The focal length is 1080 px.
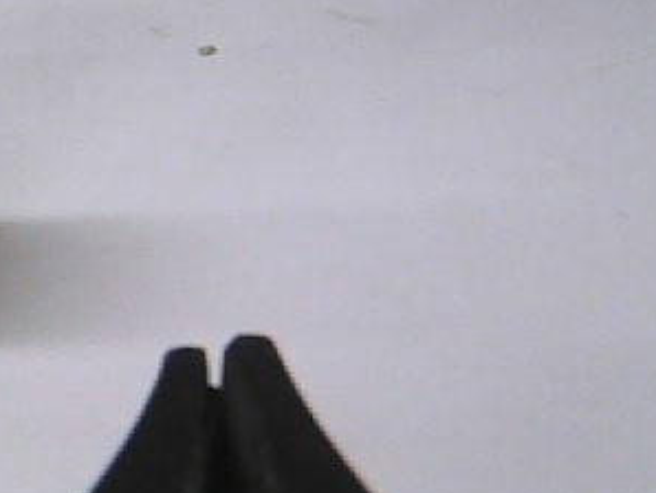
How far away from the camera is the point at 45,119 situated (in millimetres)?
445

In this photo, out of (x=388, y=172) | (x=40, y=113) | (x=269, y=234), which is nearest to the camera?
(x=269, y=234)

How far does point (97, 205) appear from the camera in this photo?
40.0cm

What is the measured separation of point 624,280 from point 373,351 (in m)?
0.091

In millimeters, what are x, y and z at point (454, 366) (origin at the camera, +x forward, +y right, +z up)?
(341, 38, -36)

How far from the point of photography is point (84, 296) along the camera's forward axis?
1.183 feet

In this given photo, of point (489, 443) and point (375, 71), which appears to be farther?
point (375, 71)

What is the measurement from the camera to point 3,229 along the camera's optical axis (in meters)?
0.386

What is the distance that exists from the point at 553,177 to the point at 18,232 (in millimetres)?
200

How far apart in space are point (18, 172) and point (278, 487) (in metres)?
0.352

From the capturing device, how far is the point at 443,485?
0.306 meters

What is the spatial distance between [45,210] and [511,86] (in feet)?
0.677

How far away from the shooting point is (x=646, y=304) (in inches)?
14.39

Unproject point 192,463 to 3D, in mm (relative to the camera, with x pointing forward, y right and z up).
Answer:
(89, -11, -17)

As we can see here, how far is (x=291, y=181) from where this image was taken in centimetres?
41.6

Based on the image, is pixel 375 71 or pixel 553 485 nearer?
pixel 553 485

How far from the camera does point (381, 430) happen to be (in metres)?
0.320

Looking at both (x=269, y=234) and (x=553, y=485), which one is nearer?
(x=553, y=485)

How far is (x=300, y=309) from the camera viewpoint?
1.179ft

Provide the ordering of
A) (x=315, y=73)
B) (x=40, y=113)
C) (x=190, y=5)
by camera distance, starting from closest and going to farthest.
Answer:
(x=40, y=113) → (x=315, y=73) → (x=190, y=5)

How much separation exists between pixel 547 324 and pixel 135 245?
0.141m

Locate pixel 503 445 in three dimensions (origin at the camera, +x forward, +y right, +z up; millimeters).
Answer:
(318, 48, -55)

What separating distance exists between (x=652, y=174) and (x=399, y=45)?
0.441ft
